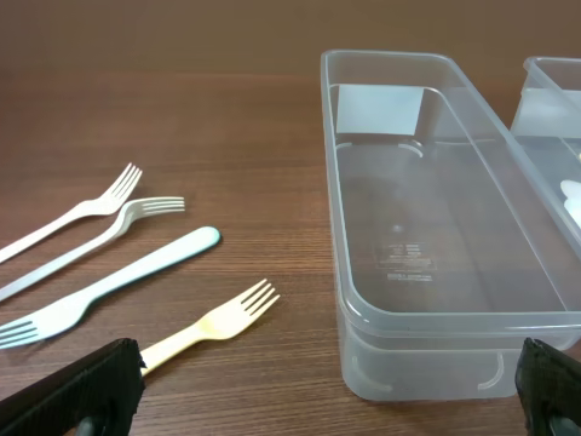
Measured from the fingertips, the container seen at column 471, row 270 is 0.246 m away.
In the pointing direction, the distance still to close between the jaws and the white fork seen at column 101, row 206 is 0.237 m.
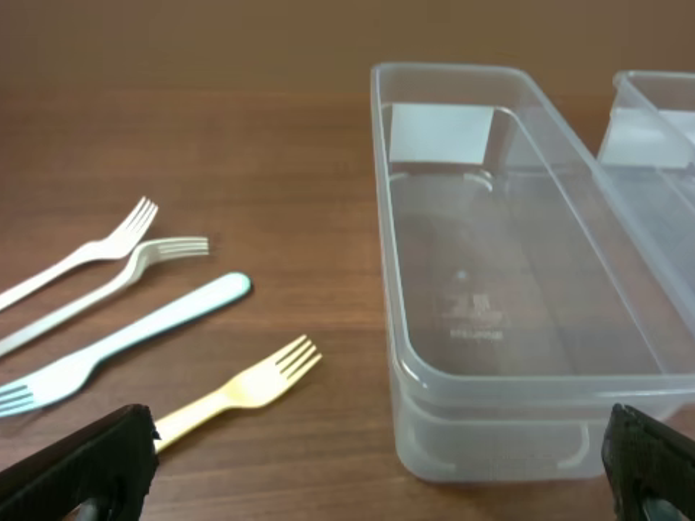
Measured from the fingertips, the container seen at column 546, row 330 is 0.242 m away.
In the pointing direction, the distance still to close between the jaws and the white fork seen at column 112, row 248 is 0.238 m.
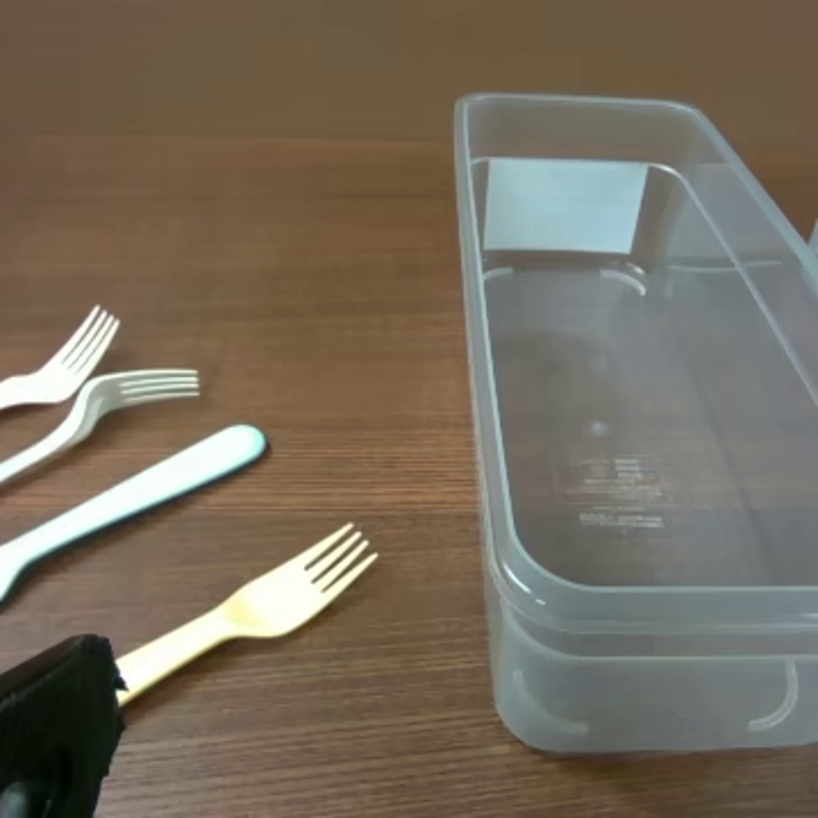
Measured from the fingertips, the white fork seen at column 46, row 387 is 0.315 m away.
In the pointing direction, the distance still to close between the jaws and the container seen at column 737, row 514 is 0.189 m.
